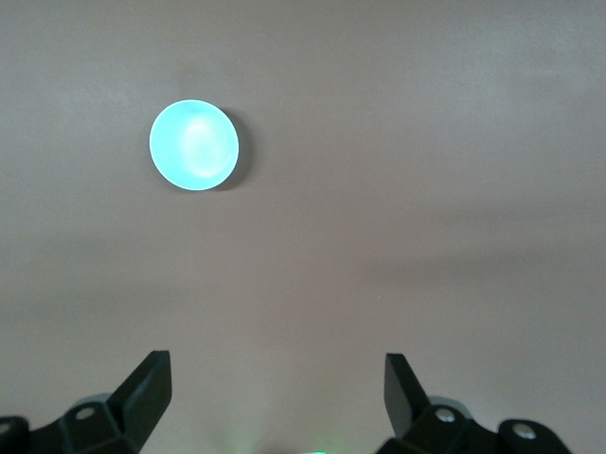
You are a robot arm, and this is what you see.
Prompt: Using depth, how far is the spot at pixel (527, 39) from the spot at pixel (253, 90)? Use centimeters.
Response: Roughly 38.4 cm in a straight line.

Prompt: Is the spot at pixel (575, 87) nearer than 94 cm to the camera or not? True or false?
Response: True.

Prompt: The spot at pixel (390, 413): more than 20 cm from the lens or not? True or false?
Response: False.

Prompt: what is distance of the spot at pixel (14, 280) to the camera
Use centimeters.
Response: Somewhere near 58.0 cm.

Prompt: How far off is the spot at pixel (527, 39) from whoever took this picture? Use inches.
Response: Close to 19.6 in.

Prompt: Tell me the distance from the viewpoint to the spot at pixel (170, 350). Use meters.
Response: The camera is 0.610 m from the spot at pixel (170, 350).

